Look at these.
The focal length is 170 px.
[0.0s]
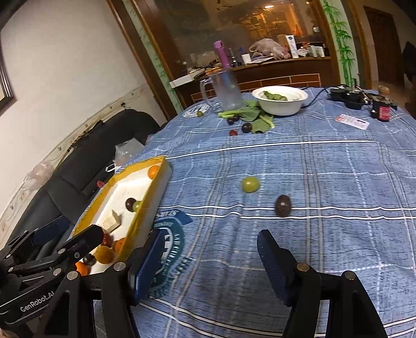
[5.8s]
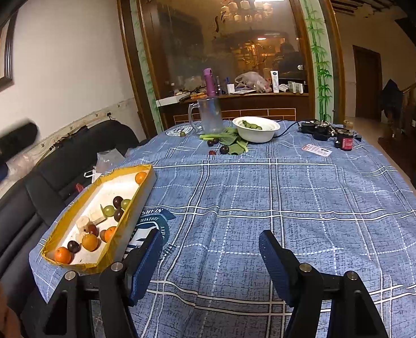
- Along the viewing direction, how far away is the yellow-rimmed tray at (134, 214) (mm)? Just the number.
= 289
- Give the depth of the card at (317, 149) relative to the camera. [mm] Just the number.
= 439
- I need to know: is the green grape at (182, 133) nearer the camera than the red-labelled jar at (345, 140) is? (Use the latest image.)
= No
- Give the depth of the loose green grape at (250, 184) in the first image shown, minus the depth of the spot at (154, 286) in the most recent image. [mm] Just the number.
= 72
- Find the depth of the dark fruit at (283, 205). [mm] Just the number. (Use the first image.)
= 196
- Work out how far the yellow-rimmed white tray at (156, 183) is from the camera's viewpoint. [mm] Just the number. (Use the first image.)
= 313
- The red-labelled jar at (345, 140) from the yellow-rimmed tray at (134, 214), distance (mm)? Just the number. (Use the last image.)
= 585
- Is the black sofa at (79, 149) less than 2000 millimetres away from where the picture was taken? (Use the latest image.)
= Yes
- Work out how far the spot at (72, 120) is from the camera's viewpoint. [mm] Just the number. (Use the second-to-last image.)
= 1031
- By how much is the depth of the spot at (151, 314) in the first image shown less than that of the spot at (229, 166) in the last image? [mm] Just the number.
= 258
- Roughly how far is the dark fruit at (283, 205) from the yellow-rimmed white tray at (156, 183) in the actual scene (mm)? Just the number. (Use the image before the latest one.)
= 222
